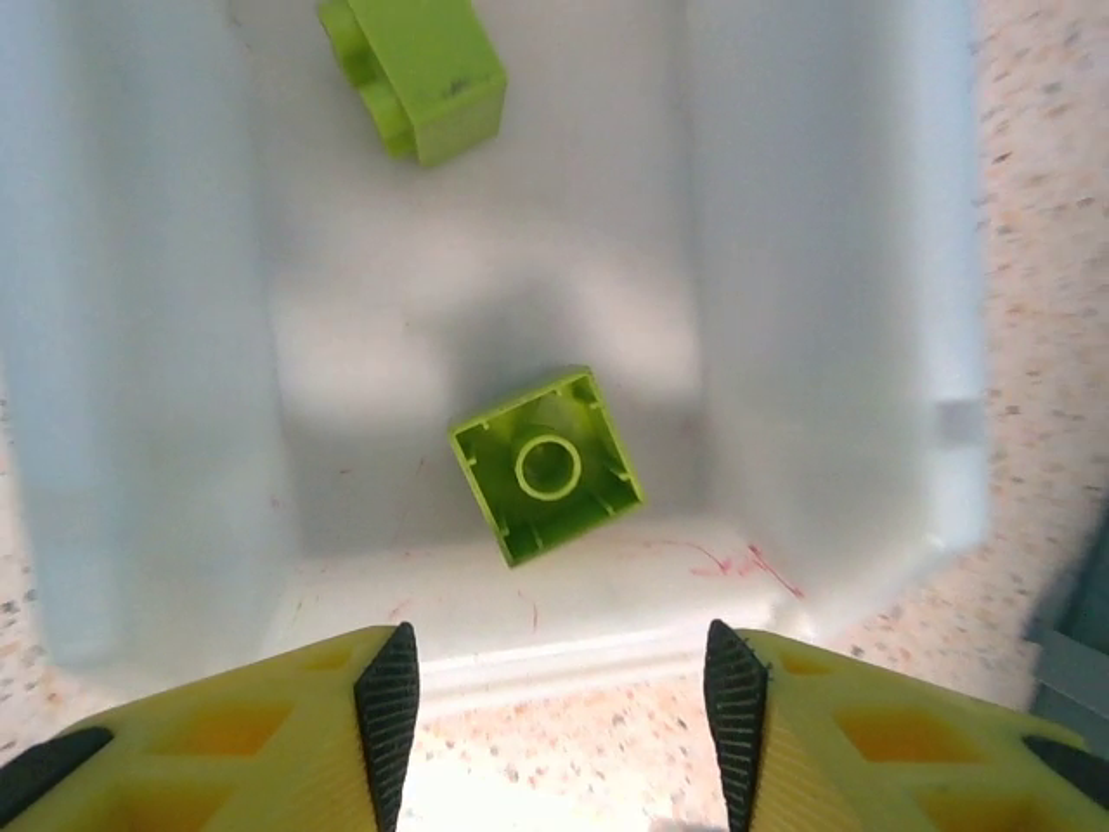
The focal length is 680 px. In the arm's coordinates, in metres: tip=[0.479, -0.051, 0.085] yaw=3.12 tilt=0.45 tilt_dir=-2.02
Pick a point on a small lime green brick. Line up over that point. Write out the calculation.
Small lime green brick: pixel (421, 61)
Spot straight below the gripper: (522, 571)
Error right in the picture ≈ -0.019 m
Error up in the picture ≈ 0.095 m
Picture right, in the arm's axes = (cos(yaw), sin(yaw)) = (cos(3.12), sin(3.12)) = (-1.000, 0.022)
Picture up, in the arm's axes = (-sin(yaw), cos(yaw)) = (-0.022, -1.000)
Move = error right · picture right + error up · picture up = -0.019 · (-1.000, 0.022) + 0.095 · (-0.022, -1.000) = (0.017, -0.095) m
Target = tip + move = (0.479, -0.051) + (0.017, -0.095) = (0.496, -0.146) m
Length of the move = √(0.017² + (-0.095)²) = 0.097 m
Lined up to begin with (within 0.02 m)? 0.097 ≥ 0.02, so no
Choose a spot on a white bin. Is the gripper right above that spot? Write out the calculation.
White bin: pixel (718, 212)
Spot straight below the gripper: (522, 571)
Error right in the picture ≈ 0.048 m
Error up in the picture ≈ 0.077 m
Picture right, in the arm's axes = (cos(yaw), sin(yaw)) = (cos(3.12), sin(3.12)) = (-1.000, 0.022)
Picture up, in the arm's axes = (-sin(yaw), cos(yaw)) = (-0.022, -1.000)
Move = error right · picture right + error up · picture up = 0.048 · (-1.000, 0.022) + 0.077 · (-0.022, -1.000) = (-0.050, -0.076) m
Target = tip + move = (0.479, -0.051) + (-0.050, -0.076) = (0.429, -0.127) m
Length of the move = √((-0.050)² + (-0.076)²) = 0.091 m
Lined up (within 0.02 m)? 0.091 ≥ 0.02, so no
